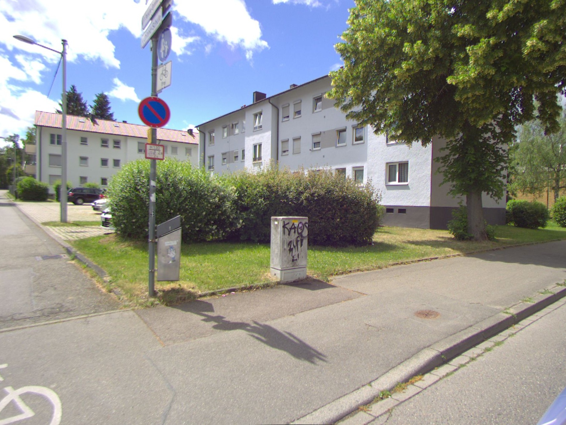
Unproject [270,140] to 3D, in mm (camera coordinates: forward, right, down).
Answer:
(28418, -988, -5602)

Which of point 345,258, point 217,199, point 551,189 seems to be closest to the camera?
point 345,258

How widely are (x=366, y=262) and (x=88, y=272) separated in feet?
17.4

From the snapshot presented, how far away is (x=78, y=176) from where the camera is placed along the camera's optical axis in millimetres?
48155

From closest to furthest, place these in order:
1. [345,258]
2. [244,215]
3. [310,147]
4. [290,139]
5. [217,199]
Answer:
[345,258] → [217,199] → [244,215] → [310,147] → [290,139]

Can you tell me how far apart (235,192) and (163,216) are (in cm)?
205

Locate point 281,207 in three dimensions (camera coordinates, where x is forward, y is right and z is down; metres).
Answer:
(10.00, -0.04, -0.13)

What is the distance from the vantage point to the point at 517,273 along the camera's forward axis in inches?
292

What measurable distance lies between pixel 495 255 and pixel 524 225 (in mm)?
14267

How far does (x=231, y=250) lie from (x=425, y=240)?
742 cm

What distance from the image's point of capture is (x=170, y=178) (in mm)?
8223

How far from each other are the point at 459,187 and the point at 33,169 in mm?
54273

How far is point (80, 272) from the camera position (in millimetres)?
6217

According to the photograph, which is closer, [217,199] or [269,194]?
[217,199]

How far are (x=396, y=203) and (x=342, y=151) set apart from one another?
570 centimetres

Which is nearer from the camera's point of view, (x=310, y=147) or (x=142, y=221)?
(x=142, y=221)

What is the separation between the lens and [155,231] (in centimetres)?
811

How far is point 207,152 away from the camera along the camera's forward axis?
39.4 metres

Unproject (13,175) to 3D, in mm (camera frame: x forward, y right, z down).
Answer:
(60441, -44754, -5916)

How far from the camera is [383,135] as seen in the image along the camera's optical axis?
767 inches

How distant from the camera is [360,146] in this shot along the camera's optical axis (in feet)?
70.8

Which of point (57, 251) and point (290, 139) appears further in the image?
point (290, 139)

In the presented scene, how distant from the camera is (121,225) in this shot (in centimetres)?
844
